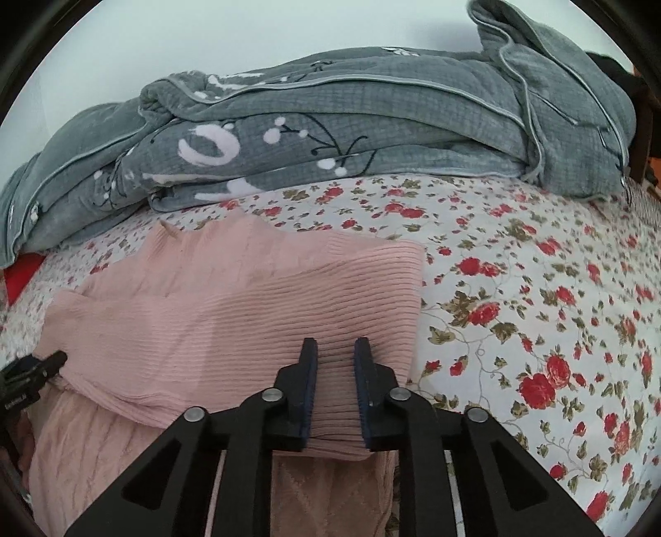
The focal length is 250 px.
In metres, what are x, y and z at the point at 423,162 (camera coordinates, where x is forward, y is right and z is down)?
(0.288, 0.112, -0.152)

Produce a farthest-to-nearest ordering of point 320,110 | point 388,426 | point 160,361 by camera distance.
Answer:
1. point 320,110
2. point 160,361
3. point 388,426

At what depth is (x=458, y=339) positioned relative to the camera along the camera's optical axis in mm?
128

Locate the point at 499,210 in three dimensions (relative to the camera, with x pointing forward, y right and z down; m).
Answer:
(0.228, 0.177, -0.076)

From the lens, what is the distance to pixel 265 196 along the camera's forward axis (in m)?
0.30

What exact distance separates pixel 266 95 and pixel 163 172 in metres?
0.18

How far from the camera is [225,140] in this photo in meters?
0.28

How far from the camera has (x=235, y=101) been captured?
0.27 meters

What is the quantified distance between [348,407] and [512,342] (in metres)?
0.10

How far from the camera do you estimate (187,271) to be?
0.20 m

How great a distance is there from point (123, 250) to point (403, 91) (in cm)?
43.8

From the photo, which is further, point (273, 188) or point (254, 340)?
point (273, 188)

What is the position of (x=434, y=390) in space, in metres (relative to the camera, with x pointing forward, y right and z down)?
(0.108, 0.047, 0.052)

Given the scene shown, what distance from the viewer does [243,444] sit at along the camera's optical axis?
5.5cm

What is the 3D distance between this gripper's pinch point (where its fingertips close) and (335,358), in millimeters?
6

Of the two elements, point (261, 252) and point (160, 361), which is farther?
point (261, 252)

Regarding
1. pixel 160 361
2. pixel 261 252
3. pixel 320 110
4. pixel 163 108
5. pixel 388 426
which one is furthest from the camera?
pixel 163 108

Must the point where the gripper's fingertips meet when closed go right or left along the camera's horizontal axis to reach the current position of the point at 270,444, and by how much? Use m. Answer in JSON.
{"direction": "left", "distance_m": 0.021}

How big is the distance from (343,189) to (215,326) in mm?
212

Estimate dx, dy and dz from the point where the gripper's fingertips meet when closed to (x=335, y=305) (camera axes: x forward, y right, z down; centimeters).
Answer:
(0.5, -0.1, -2.4)

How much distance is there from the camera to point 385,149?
0.29m

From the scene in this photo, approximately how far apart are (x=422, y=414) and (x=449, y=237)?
0.17 metres

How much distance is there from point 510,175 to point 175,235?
0.45m

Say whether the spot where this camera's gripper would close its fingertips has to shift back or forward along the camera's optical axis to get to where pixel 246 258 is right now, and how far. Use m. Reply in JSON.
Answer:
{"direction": "forward", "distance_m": 0.067}

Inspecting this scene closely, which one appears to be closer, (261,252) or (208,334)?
(208,334)

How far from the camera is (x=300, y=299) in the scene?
144 millimetres

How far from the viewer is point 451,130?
0.26m
